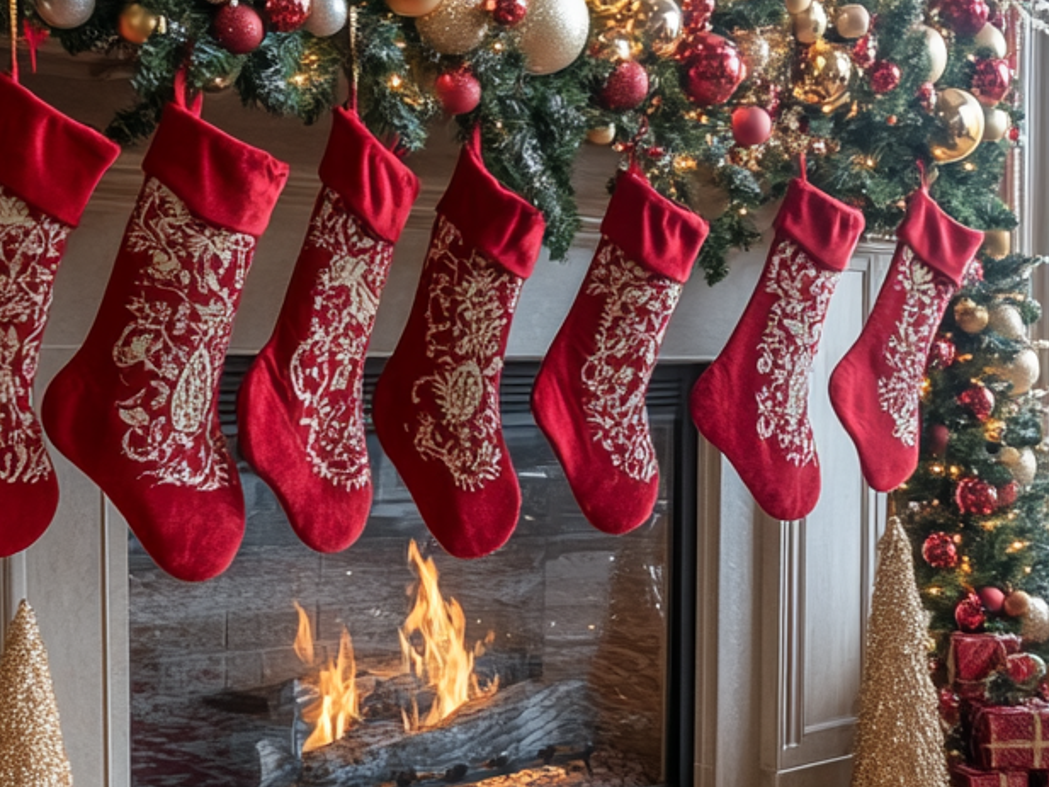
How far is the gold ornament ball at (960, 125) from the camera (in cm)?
324.4
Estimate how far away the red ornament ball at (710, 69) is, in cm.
273.6
